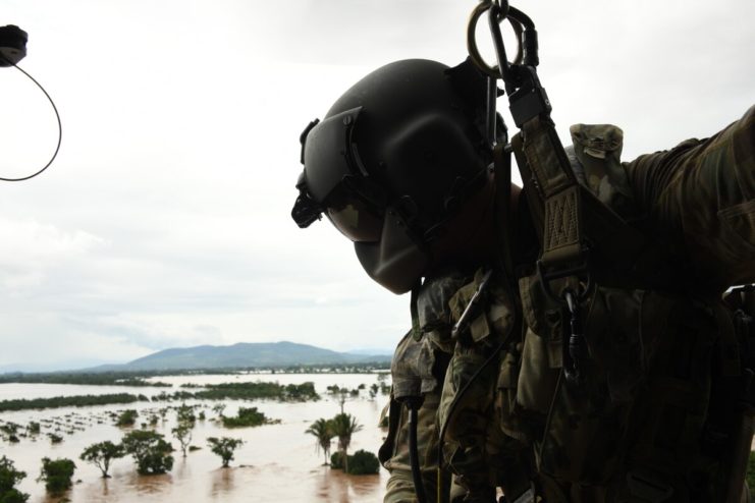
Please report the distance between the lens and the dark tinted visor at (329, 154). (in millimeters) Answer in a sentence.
The z-distance from the camera to the dark tinted visor at (329, 154) is 1104 mm.
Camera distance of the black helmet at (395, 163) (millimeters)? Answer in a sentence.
In this image, the depth of the black helmet at (395, 163) is roughly 1073 mm.
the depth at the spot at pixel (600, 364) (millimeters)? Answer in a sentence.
The depth at the spot at pixel (600, 364) is 787 mm.
